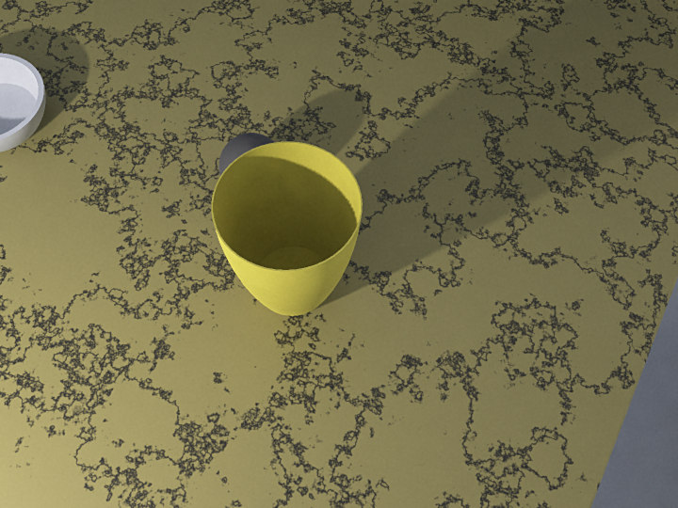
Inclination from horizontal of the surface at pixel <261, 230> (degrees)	77
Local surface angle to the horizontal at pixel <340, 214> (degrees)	82
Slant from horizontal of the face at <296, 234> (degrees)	75
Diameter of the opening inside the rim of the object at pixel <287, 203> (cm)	9.3
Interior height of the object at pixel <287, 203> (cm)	11.7
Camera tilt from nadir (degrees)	27
